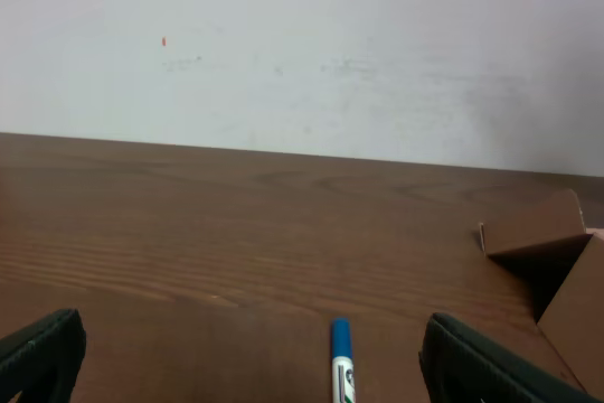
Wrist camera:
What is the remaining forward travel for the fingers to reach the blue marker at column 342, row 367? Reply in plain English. Along where the gripper points, the separation between its tips and the blue marker at column 342, row 367 is 11.0 cm.
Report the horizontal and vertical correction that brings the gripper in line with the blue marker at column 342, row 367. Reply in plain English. In the plane normal to the approach direction, the tool must move to align with the blue marker at column 342, row 367 by 6.7 cm to the right and 14.8 cm down.
